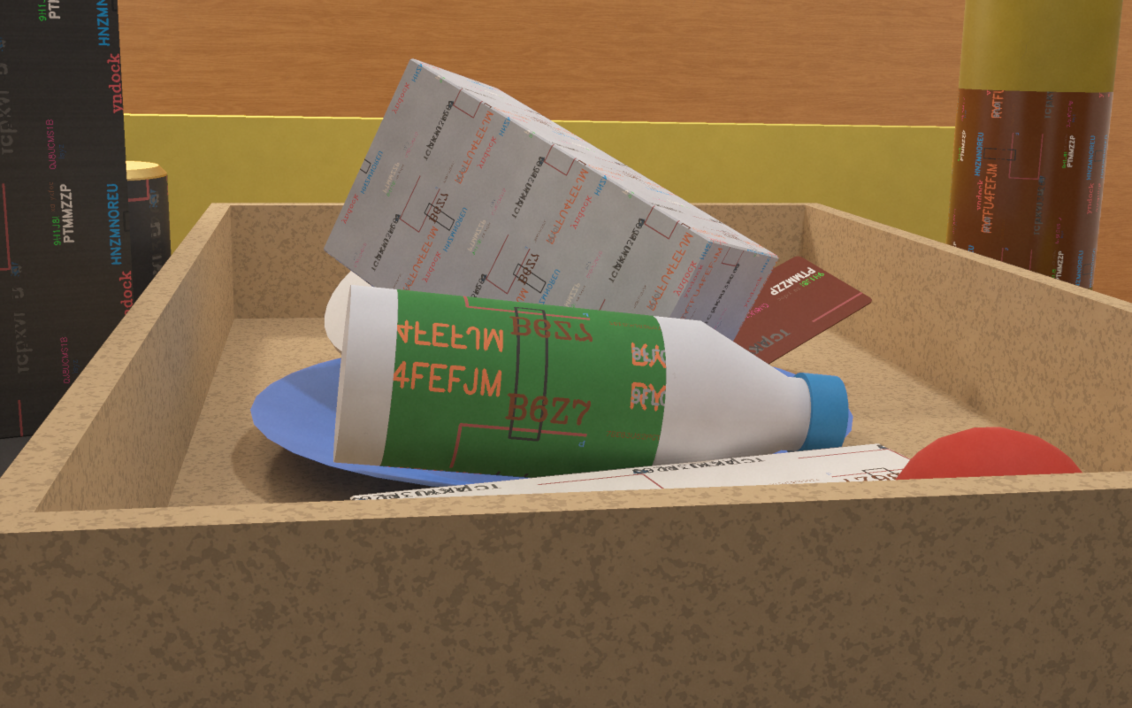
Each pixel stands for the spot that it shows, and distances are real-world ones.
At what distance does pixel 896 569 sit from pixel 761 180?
75.2cm

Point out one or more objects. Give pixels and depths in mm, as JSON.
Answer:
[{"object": "box", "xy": [531, 215], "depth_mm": 540}, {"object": "card", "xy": [796, 309], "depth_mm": 690}]

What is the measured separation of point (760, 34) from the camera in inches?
159.96

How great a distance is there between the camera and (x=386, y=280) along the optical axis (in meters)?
0.579

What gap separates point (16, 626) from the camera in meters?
0.275

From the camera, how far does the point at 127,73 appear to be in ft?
11.325

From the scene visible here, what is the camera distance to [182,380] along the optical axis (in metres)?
0.560

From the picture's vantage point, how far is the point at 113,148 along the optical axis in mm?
590

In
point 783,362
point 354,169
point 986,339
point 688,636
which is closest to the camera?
point 688,636

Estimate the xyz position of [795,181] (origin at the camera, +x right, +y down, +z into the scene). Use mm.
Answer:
(177, -133, 1034)

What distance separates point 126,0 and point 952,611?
346.5 centimetres

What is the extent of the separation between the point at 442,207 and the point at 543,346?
15.2 centimetres

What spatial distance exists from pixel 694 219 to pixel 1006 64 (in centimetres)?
33.2

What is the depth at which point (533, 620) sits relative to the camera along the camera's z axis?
0.295 meters

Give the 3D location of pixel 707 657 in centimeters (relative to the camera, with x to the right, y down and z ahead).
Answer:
(3.2, 6.9, 30.4)

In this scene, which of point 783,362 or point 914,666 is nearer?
point 914,666

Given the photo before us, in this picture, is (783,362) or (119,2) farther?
(119,2)

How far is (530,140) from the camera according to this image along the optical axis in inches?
21.33
